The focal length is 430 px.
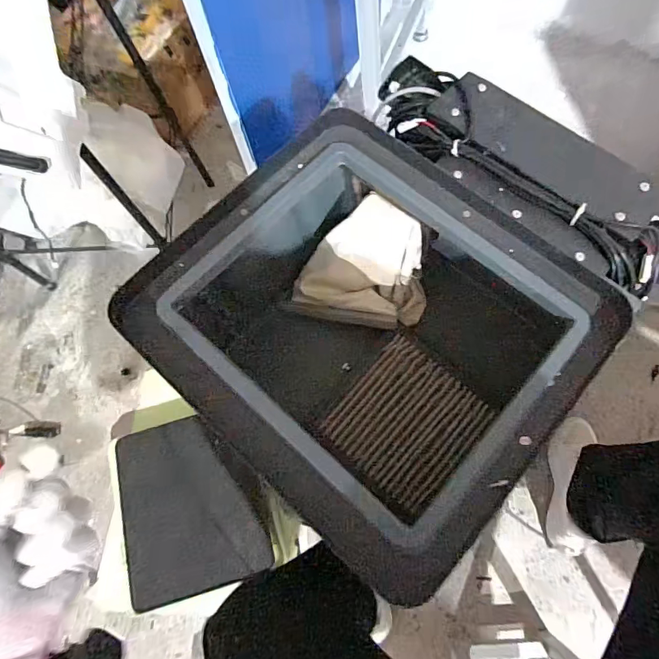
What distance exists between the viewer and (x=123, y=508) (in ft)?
3.053

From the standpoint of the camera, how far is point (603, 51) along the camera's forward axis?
126.1 centimetres

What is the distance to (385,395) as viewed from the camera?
21.76 inches

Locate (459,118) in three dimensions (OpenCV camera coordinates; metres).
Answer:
(0.149, -0.237, 0.471)

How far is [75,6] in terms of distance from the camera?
1.096 metres

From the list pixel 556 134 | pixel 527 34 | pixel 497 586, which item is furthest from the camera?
pixel 527 34

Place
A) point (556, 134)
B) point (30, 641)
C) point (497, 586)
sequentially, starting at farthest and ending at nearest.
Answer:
point (497, 586) → point (556, 134) → point (30, 641)

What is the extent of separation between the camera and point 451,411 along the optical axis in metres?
0.536

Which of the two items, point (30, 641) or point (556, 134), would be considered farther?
point (556, 134)

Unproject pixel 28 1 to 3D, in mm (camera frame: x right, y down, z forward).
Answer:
(-415, -460, 665)

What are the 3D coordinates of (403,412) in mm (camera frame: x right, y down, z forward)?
(100, 109, 541)

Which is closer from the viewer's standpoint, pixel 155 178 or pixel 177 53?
pixel 155 178

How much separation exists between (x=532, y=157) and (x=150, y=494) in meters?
0.922

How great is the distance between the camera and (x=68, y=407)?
3.571 ft

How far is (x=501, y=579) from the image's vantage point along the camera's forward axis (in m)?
0.821

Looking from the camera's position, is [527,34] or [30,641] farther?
[527,34]

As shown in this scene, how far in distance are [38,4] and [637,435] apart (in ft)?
4.377

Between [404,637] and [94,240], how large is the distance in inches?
49.25

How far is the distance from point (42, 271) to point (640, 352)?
4.991ft

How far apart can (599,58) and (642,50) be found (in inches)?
4.70

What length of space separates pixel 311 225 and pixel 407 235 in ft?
0.520

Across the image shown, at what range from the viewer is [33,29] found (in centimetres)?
67.3

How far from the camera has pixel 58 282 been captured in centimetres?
119.4
